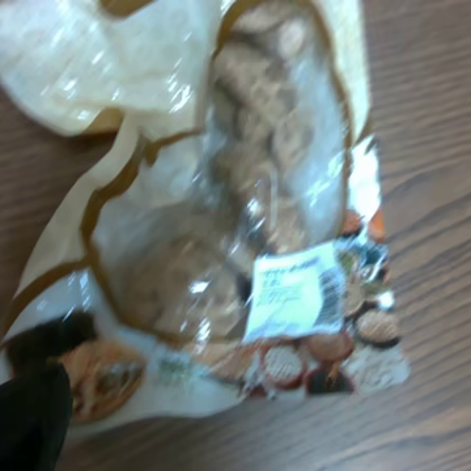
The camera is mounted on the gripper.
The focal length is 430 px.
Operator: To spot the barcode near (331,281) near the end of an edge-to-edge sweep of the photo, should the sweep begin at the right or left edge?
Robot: Left
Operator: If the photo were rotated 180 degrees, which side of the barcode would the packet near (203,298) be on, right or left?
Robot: Right
